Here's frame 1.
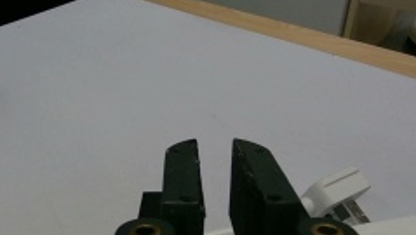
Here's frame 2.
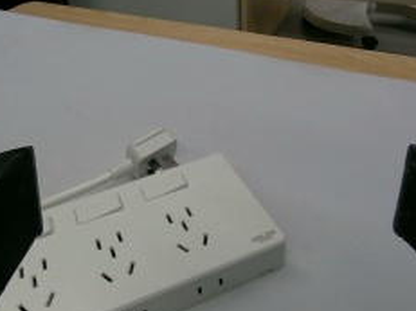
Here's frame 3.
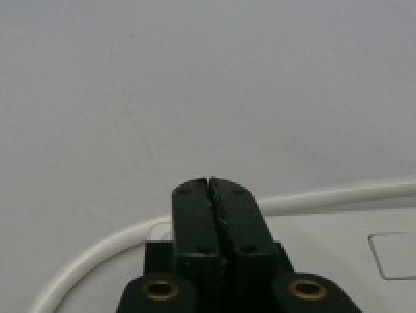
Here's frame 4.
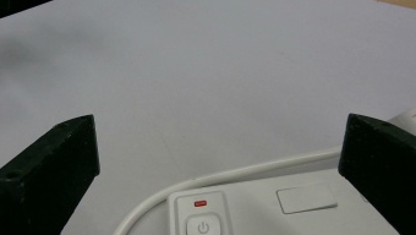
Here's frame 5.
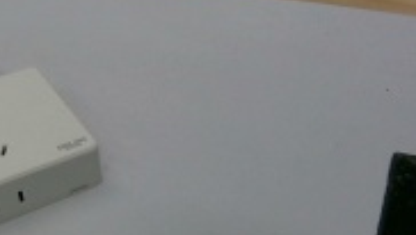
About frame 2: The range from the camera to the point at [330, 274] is 23 centimeters.
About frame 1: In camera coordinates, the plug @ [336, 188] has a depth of 22 centimeters.
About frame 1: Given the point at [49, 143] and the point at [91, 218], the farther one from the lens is the point at [49, 143].
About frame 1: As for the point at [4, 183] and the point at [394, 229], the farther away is the point at [4, 183].
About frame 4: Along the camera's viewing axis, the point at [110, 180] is 19 centimeters out.
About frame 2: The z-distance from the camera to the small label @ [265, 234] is 23 centimeters.
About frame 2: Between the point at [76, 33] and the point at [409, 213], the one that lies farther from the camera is the point at [76, 33].
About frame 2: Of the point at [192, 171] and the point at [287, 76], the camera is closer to the point at [192, 171].
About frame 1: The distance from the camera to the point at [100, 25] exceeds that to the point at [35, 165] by 24 centimeters.
